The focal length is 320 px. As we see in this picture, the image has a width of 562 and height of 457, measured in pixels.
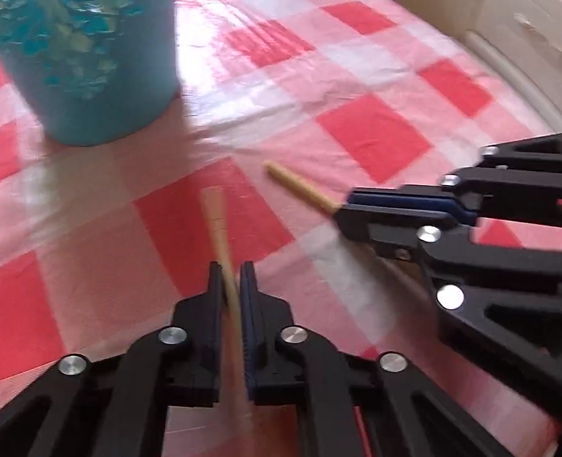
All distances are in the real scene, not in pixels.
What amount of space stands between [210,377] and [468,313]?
69 millimetres

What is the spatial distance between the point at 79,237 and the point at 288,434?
126 mm

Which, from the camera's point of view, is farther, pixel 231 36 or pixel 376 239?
pixel 231 36

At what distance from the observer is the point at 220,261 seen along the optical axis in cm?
13.5

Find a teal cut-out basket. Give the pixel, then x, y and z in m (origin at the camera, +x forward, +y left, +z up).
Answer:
[60, 5], at (0.079, 0.081, 0.083)

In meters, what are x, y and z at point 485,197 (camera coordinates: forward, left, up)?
(0.112, -0.084, 0.009)

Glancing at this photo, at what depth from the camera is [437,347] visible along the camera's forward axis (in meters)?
0.13

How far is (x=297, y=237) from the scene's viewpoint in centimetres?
14.5

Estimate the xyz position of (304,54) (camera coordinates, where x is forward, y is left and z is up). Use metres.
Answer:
(0.212, -0.021, 0.125)

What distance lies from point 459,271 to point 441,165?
10.7 centimetres

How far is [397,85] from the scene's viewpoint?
0.674 feet

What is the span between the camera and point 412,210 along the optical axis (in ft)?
0.39

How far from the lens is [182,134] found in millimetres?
166

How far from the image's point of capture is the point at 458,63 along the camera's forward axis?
0.761 feet

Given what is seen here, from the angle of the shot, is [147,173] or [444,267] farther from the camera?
[147,173]

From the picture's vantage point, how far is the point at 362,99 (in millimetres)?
194

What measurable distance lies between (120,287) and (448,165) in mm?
187
